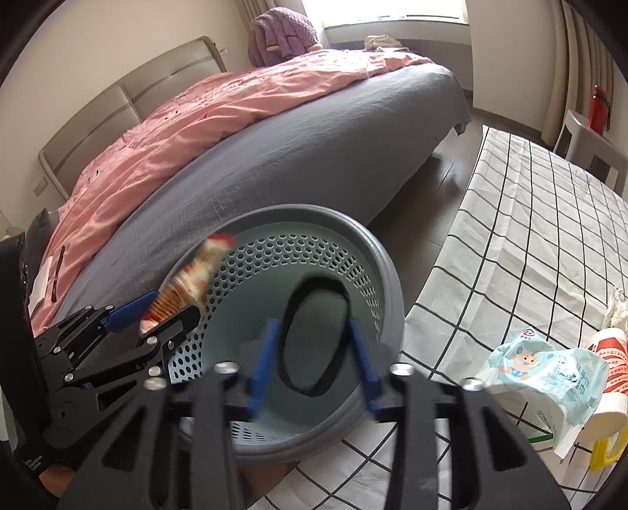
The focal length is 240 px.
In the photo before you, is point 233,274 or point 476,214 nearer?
point 476,214

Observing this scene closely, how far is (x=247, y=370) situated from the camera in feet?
0.27

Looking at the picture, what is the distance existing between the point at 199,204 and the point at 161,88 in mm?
2062

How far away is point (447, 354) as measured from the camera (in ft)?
0.49

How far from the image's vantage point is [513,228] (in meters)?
0.19

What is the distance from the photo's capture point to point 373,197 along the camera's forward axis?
530mm

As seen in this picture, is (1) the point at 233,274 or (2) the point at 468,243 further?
(1) the point at 233,274

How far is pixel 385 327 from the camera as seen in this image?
0.507ft

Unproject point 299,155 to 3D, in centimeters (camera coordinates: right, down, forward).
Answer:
(-2.5, -17.7, 37.1)

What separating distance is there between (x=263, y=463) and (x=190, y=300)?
12.8cm

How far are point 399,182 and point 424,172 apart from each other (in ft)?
1.67

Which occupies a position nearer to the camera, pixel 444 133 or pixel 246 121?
pixel 246 121

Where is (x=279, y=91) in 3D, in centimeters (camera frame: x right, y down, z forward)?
(-8.0, -39.6, 45.0)

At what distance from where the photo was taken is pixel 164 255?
0.953 ft

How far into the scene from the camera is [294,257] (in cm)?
32.2

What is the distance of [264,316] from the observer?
1.231 ft

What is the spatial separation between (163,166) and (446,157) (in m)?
1.21

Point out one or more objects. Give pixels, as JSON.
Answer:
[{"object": "checked tablecloth", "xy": [529, 235]}, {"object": "black band", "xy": [316, 337]}]
